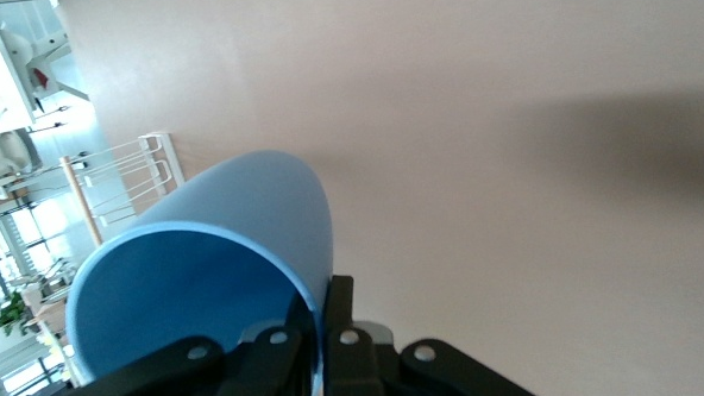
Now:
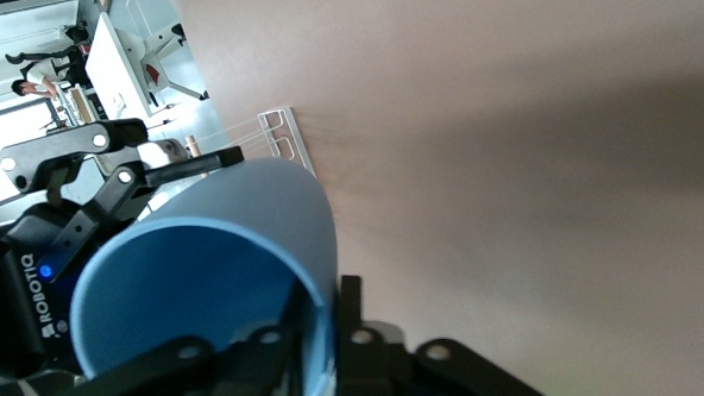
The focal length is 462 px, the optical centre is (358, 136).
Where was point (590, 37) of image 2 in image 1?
[369, 111]
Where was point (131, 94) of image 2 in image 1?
[14, 98]
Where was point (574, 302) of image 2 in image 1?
[375, 309]
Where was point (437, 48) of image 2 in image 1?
[276, 101]
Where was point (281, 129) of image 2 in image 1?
[159, 152]
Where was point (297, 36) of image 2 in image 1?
[173, 73]
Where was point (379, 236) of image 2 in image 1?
hidden
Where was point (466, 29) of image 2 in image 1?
[295, 91]
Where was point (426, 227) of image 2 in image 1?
hidden
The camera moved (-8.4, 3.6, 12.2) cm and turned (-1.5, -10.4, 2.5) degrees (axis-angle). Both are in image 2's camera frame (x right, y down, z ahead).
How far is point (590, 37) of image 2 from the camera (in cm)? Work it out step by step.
Same point in image 1: (369, 111)
Lens distortion: small
Without the rotation = (369, 111) rotated by (1.5, 10.4, -2.5) degrees = (453, 96)
Parallax in x = 453 - 590 = -137 px
Pixels from centre = 453 - 358 = 95 px
Depth = (focal length * move right - pixels from centre * move ahead) / parallax = (462 * (-8.4) - 95 * 12.2) / (-137) = (-3880.8 - 1159) / (-137) = -5039.8 / (-137) = 36.8 cm
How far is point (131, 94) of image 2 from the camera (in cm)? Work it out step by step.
Same point in image 1: (14, 98)
Lens distortion: small
Without the rotation = (14, 98) rotated by (1.5, 10.4, -2.5) degrees = (128, 102)
Parallax in y = 102 - 94 = 8 px, too small to triangulate
Estimated depth ≈ 231.0 cm
